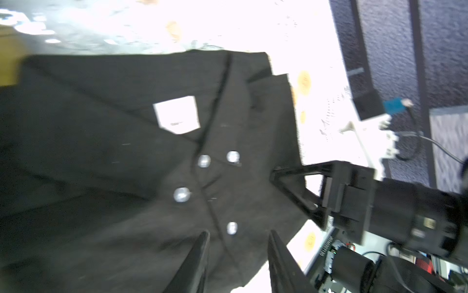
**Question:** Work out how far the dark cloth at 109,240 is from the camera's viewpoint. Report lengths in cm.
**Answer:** 11.5 centimetres

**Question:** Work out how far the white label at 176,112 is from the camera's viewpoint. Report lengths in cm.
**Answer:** 14.7 centimetres

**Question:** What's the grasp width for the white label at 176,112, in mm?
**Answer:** 35 millimetres

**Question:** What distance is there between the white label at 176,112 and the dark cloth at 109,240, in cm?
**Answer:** 10.1 centimetres

